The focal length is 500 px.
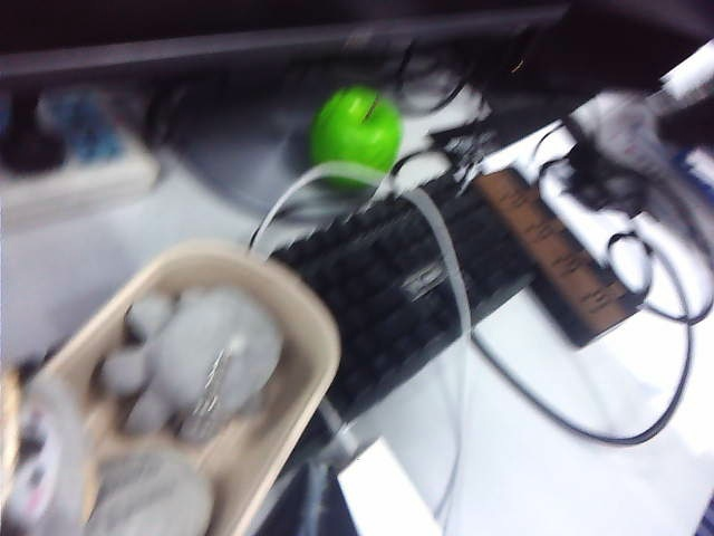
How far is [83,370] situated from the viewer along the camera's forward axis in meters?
0.241

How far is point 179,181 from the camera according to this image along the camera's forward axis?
1.387 ft

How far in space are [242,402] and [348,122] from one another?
252 mm

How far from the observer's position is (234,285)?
0.960 ft

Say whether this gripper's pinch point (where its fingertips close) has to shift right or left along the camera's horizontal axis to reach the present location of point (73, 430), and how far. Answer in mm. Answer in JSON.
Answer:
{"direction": "left", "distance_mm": 105}

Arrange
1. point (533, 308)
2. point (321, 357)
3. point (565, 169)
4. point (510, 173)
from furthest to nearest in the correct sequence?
point (565, 169) → point (510, 173) → point (533, 308) → point (321, 357)

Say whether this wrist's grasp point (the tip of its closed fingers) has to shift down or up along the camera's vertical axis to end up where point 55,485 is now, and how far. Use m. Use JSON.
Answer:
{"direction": "down", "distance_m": 0.036}

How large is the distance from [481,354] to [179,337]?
0.264 metres

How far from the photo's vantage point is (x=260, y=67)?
0.468 m

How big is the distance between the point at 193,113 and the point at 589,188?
1.452ft

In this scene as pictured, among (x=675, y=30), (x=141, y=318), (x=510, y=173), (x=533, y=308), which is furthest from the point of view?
(x=675, y=30)

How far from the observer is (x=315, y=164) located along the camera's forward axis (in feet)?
1.475

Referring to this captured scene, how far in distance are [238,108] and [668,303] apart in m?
0.492

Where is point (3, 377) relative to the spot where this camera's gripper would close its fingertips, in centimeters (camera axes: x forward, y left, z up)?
(9.2, 12.5, -0.2)

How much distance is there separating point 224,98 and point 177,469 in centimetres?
35.7

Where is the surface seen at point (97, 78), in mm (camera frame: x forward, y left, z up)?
(274, 145, 103)

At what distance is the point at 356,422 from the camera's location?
0.353 m

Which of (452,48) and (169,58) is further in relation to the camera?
(452,48)

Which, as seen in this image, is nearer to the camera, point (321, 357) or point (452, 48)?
point (321, 357)

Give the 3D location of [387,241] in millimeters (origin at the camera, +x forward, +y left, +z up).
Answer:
(412, -17, 23)

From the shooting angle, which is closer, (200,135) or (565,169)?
(200,135)

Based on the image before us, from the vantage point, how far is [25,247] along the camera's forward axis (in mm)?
345

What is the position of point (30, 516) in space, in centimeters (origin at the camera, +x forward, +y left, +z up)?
(16.6, 11.1, -8.2)

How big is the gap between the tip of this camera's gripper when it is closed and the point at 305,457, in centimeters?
23.3

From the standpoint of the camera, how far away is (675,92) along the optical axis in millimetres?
604

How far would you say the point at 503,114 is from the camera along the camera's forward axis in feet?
2.144

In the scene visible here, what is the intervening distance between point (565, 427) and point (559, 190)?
304 mm
